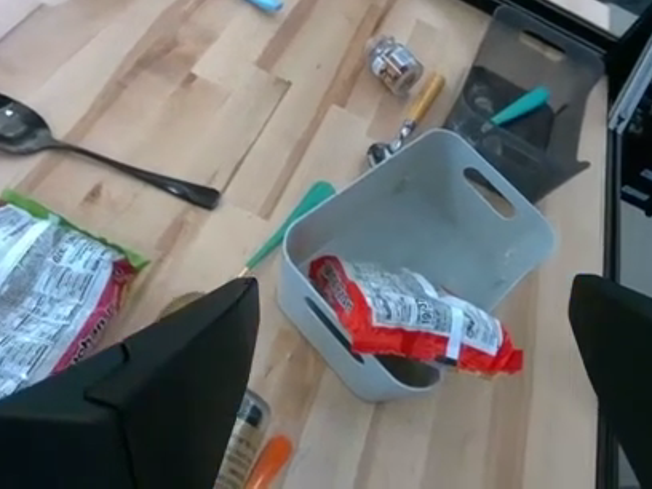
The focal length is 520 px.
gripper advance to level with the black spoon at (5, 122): 275 mm
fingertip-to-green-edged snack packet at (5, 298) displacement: Left 225 mm, down 99 mm, forward 169 mm
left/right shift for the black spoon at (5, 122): Left 276 mm
